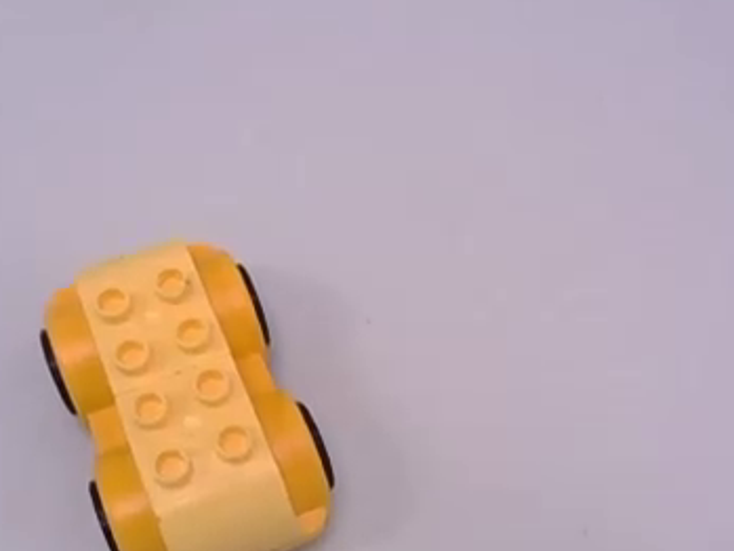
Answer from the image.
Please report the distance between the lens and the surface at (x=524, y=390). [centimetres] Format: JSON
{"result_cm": 25.4}
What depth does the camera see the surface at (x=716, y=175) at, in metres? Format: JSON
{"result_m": 0.302}
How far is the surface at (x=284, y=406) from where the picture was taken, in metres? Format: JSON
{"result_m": 0.211}
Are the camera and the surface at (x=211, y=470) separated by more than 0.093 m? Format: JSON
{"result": true}
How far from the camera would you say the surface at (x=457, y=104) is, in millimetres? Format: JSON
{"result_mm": 309}
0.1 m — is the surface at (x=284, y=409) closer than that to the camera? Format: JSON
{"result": false}
